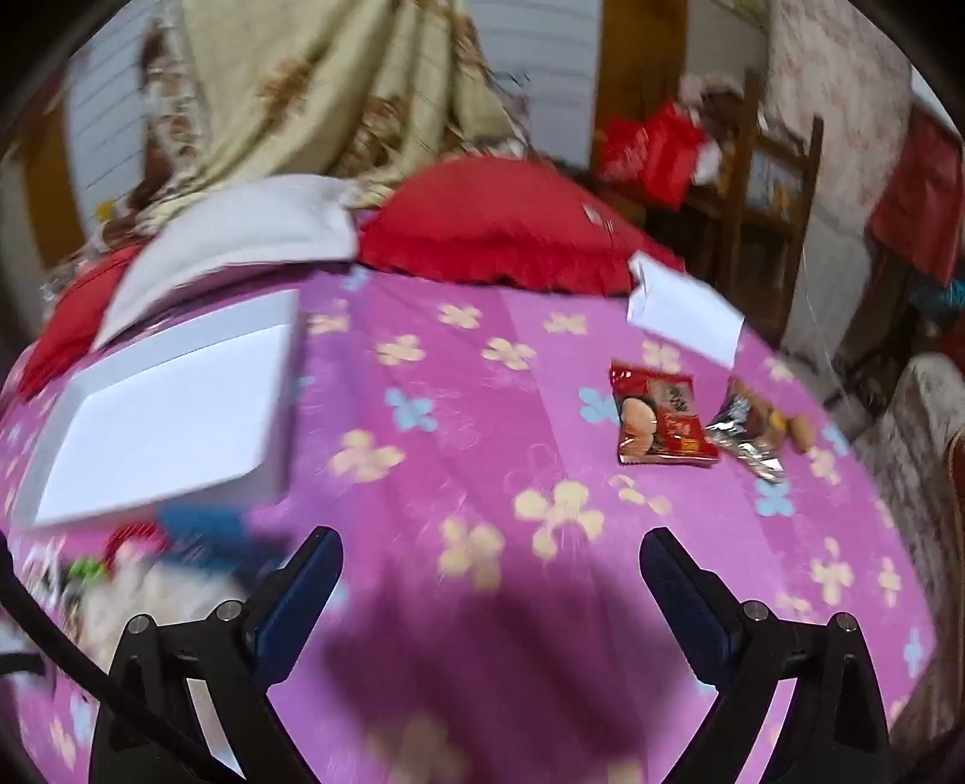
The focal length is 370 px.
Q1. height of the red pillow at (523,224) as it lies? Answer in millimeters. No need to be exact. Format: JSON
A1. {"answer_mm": 97}

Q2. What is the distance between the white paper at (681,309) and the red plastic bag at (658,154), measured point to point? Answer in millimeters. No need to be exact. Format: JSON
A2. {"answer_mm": 764}

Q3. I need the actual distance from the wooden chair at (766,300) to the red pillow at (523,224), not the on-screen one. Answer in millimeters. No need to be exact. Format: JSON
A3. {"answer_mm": 1020}

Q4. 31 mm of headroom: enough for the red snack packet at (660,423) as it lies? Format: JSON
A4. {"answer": true}

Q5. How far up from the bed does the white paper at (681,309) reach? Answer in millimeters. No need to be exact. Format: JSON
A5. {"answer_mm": 36}

